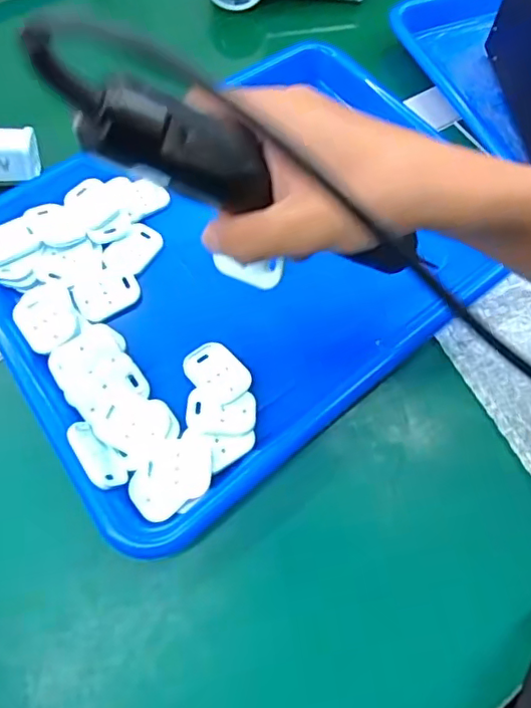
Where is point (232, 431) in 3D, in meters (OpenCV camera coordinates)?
(-0.019, 0.039, 0.336)

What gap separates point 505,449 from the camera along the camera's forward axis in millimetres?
349

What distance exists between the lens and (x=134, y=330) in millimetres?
361

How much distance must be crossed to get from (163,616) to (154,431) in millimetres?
91

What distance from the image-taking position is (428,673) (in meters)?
0.322

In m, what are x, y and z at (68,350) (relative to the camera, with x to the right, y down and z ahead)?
(-0.115, -0.006, 0.342)

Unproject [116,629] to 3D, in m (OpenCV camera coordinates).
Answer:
(-0.075, 0.133, 0.324)

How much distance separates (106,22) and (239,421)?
519 mm

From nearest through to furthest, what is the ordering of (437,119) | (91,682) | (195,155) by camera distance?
1. (195,155)
2. (91,682)
3. (437,119)

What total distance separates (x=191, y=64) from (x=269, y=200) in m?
0.587

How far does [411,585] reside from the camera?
33.8cm

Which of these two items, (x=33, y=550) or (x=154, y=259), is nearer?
(x=33, y=550)

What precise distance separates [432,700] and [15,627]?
0.690 ft

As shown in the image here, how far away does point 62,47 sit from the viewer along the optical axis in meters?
0.602

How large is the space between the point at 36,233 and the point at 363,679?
313 millimetres

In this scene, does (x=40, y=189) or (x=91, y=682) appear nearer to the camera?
(x=91, y=682)

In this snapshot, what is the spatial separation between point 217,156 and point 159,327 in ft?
0.528

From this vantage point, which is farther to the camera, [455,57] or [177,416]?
[455,57]

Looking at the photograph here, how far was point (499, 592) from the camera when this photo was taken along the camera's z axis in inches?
13.03

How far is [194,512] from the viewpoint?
317mm

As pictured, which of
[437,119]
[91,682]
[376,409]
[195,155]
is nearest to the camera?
[195,155]

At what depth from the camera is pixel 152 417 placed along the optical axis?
34.0cm

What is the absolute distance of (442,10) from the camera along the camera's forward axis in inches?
18.12
